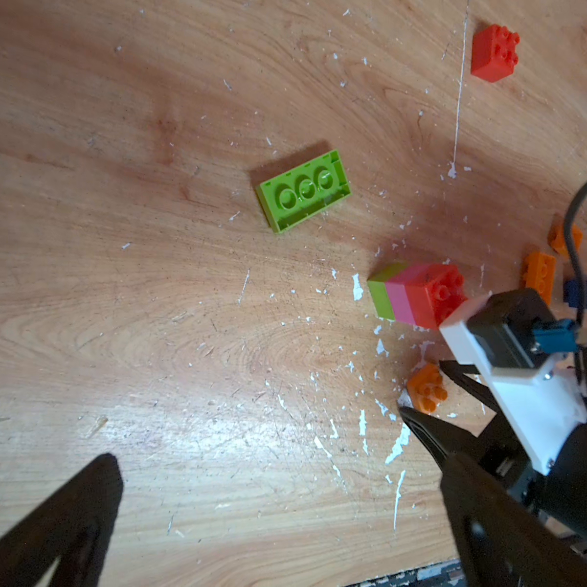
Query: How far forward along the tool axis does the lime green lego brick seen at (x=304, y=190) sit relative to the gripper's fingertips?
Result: ~6.5 in
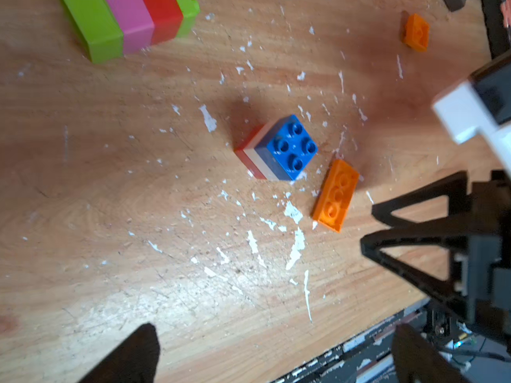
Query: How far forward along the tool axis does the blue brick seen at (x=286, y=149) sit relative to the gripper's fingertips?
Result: ~4.1 in
